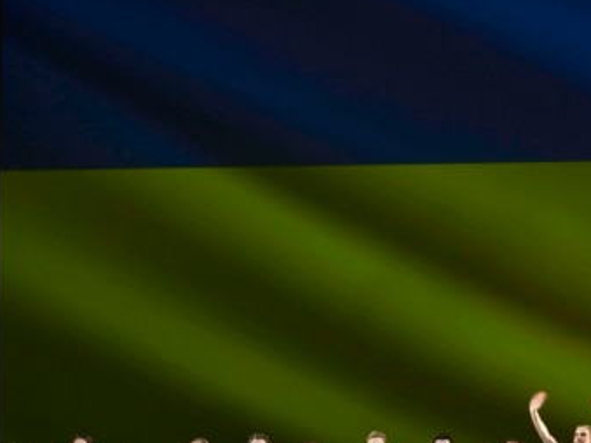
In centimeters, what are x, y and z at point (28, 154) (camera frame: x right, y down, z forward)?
(-267, -67, 2227)

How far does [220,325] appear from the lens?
21.8 meters

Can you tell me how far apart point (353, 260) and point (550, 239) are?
1949mm

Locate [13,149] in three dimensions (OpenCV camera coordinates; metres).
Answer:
(-2.83, -0.73, 22.27)

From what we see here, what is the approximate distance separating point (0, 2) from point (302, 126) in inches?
129

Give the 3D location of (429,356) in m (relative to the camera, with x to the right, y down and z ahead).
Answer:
(1.31, 1.32, 21.40)

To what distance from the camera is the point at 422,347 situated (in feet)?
70.2

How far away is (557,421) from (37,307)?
5.31m

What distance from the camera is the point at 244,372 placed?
21685 millimetres

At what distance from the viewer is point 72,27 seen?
2221 cm

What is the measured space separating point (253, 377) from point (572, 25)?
4.66 meters

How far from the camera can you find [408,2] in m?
21.7

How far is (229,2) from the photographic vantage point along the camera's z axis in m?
22.0

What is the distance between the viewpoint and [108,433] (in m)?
21.9

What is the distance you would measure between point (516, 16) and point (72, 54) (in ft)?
14.7

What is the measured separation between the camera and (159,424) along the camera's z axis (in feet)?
71.8

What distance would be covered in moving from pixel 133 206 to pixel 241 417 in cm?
237

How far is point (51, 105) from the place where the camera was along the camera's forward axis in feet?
73.0
